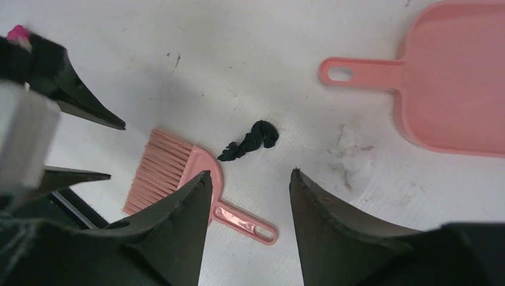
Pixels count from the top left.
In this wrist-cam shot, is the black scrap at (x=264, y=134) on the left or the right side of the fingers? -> right
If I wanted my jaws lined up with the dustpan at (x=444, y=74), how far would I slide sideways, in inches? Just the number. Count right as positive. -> +7.5
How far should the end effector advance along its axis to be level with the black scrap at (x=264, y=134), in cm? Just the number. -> 10.8
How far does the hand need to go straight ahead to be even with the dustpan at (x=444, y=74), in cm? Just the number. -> 13.4
